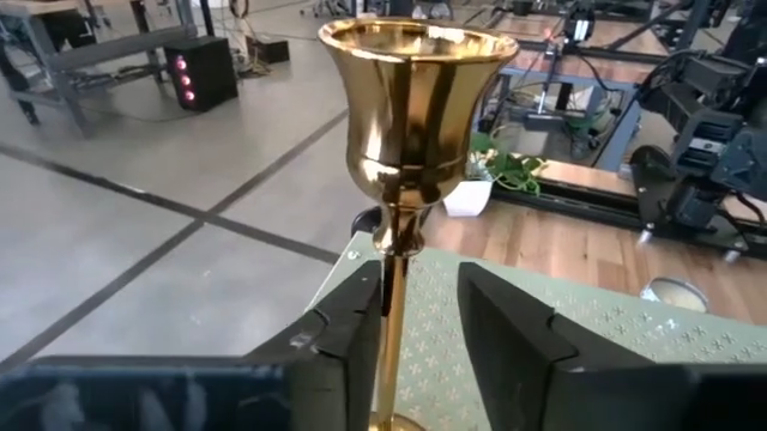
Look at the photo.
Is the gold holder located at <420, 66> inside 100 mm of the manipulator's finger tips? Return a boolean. true
